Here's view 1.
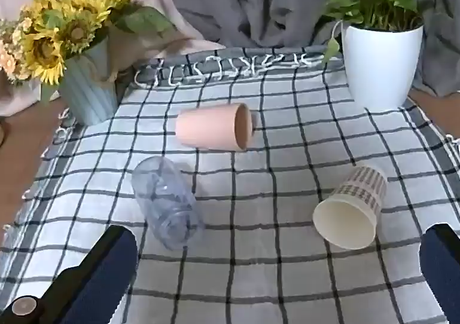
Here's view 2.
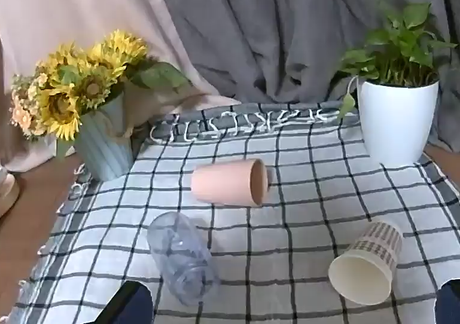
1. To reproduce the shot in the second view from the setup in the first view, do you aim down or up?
up
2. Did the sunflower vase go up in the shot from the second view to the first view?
yes
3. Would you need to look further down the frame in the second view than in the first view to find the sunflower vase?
yes
